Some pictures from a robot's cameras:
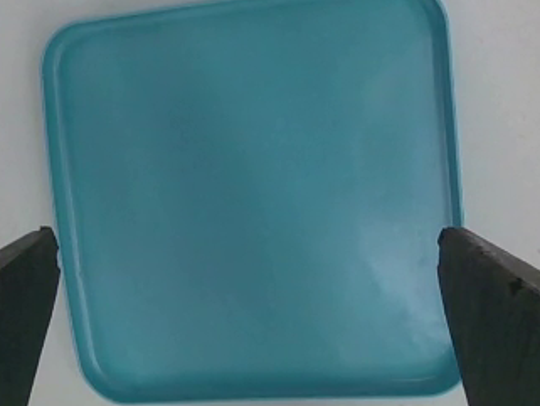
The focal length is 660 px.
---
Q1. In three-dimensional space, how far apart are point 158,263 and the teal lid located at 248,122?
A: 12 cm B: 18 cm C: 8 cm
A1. C

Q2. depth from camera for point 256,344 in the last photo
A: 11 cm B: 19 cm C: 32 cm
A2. C

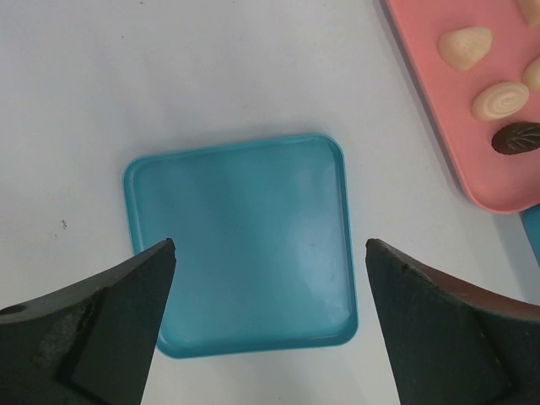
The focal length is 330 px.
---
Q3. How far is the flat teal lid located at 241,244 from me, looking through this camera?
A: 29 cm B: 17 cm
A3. A

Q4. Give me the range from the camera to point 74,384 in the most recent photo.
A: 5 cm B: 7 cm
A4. B

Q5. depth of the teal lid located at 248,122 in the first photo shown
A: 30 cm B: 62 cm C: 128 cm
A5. A

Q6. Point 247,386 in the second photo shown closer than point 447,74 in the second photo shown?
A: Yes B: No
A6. B

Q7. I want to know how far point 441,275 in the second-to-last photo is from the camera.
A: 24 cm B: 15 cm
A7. B

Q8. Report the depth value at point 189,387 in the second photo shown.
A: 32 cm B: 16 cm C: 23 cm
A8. A

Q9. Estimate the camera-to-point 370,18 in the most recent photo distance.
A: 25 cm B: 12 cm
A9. A

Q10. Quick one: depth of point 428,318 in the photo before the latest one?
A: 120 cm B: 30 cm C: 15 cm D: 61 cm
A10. B

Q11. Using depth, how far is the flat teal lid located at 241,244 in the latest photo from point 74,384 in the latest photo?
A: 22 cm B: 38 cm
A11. A

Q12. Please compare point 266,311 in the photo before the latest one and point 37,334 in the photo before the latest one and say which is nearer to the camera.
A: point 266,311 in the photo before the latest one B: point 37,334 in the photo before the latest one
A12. B

